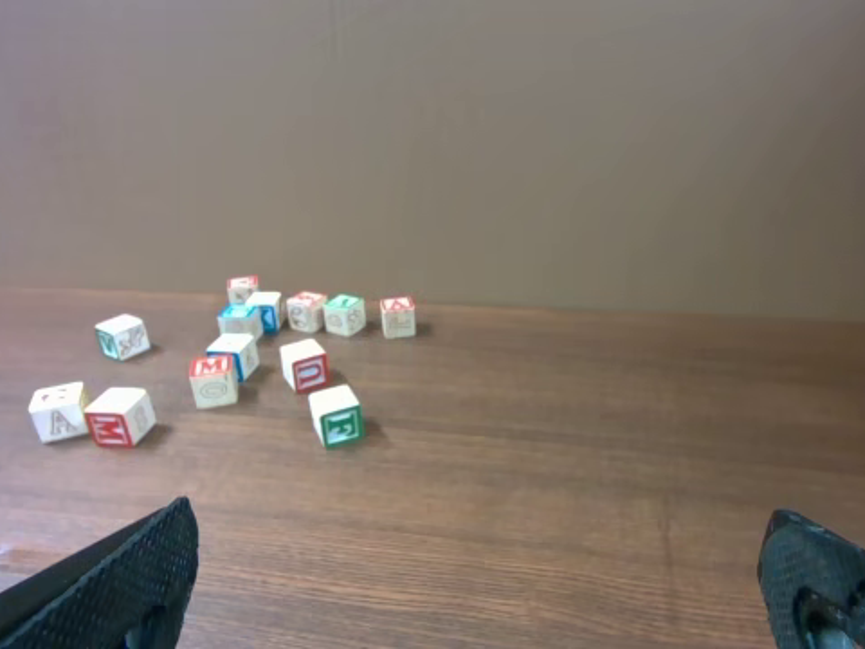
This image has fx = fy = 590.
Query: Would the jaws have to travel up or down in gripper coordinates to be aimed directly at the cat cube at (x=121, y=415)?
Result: down
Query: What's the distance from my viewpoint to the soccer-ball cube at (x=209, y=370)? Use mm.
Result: ~457 millimeters
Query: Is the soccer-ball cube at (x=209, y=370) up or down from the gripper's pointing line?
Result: down
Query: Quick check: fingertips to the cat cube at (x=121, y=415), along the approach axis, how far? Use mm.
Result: ~268 millimeters
